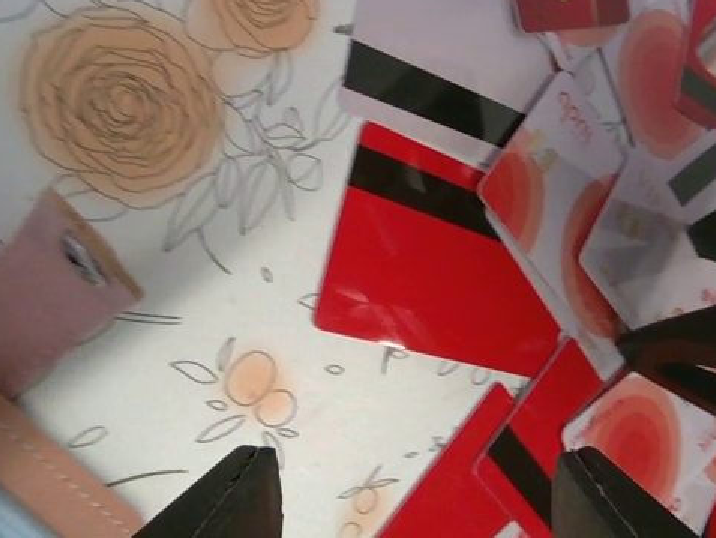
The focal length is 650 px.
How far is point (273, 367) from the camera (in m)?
0.152
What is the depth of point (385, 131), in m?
0.168
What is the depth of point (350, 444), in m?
0.164
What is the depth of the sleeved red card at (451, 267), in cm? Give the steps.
Real size ≈ 5.3 cm
Edge pixels: (429, 354), (476, 171)
Size in the image = √((476 − 429)² + (354 − 171)²) = 189 px
Distance from the camera = focal length × real size / size in the image = 650 × 5.3 / 189 = 18.2 cm
